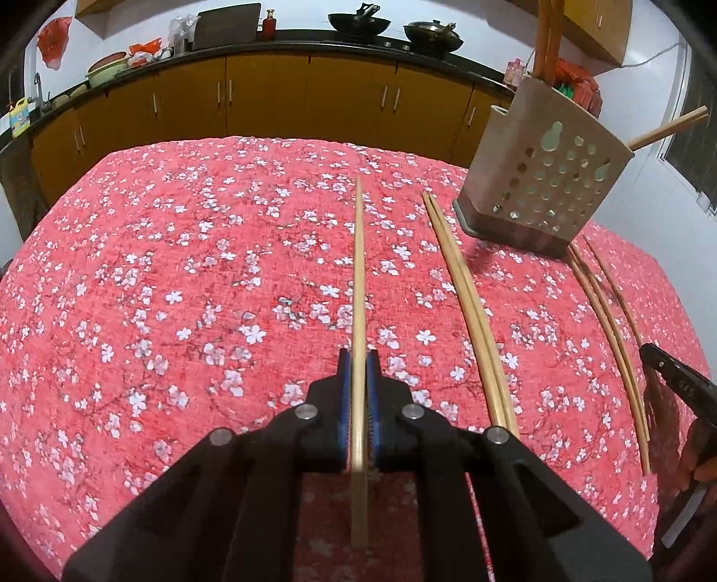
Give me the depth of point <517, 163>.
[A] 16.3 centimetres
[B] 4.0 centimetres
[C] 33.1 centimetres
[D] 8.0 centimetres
[A]
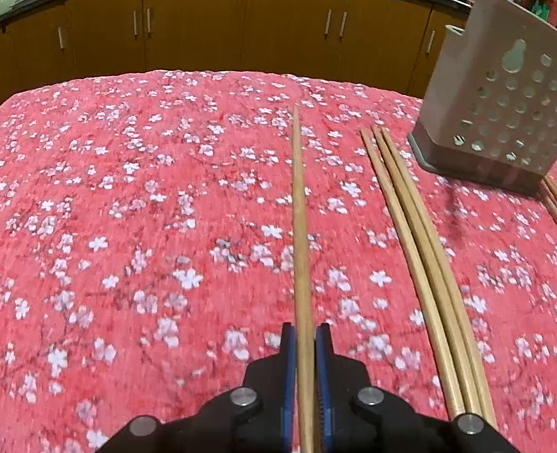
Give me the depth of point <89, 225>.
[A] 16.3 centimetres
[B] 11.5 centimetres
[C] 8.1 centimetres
[A]
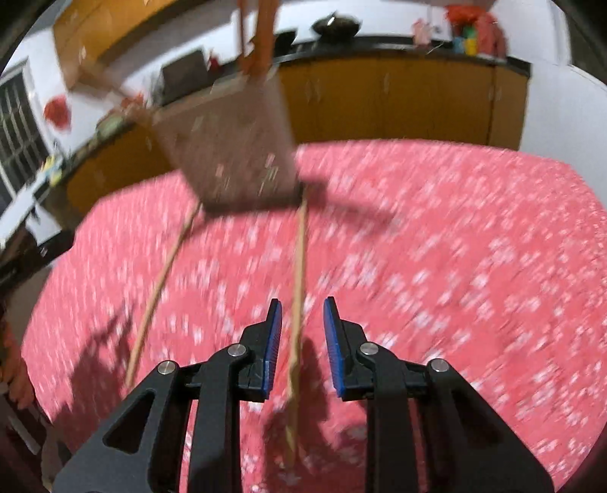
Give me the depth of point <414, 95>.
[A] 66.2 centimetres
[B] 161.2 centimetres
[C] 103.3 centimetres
[C]
